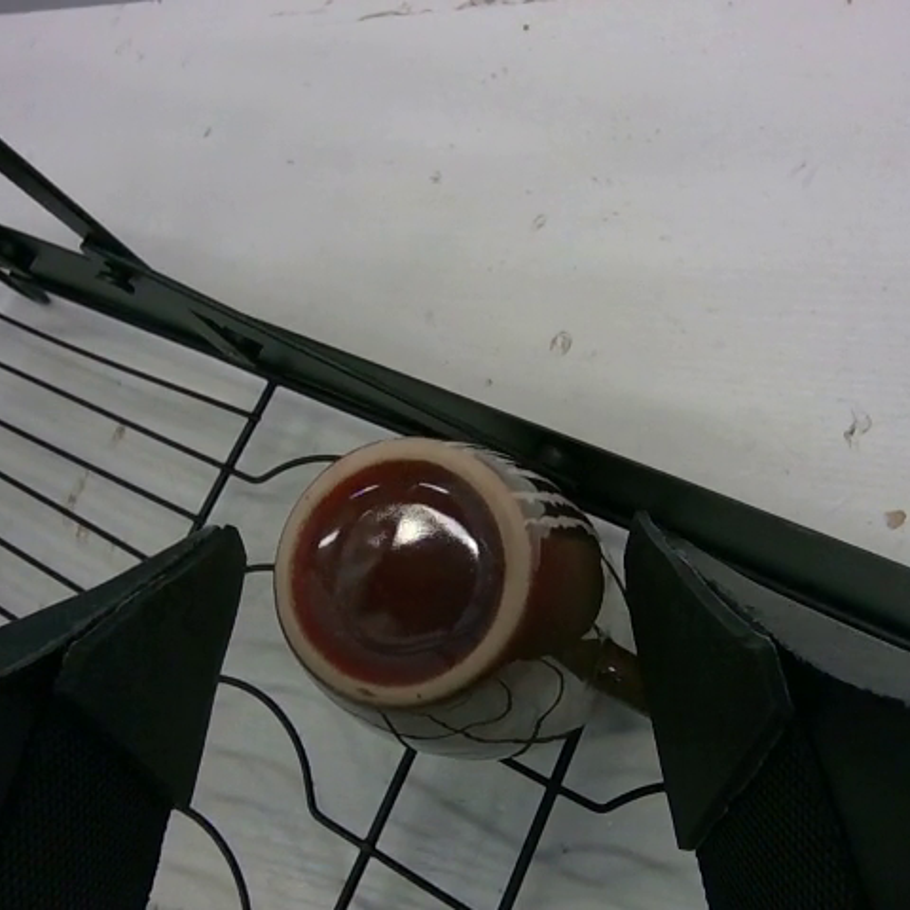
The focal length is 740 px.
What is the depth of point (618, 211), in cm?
24.7
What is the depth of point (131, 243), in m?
0.294
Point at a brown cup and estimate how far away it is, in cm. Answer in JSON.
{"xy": [440, 579], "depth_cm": 11.0}
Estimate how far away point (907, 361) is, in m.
0.211
